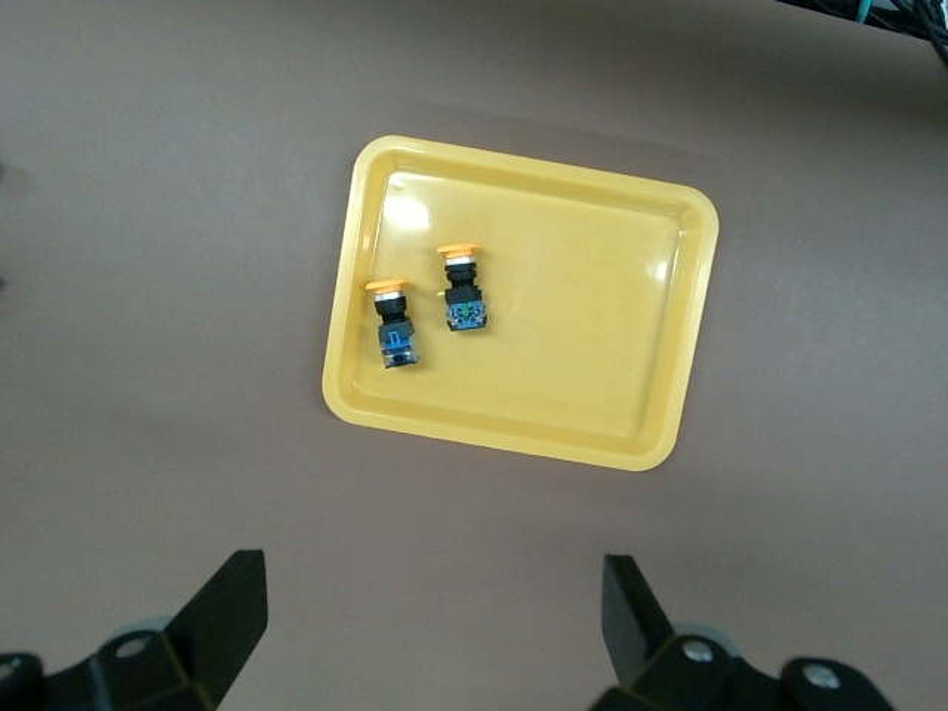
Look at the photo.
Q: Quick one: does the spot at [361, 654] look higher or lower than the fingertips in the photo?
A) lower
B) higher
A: A)
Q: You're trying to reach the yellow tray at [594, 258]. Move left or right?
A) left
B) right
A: B)
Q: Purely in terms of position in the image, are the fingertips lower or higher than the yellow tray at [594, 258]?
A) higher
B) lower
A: B)
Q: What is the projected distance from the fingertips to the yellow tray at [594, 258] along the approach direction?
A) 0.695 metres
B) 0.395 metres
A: B)
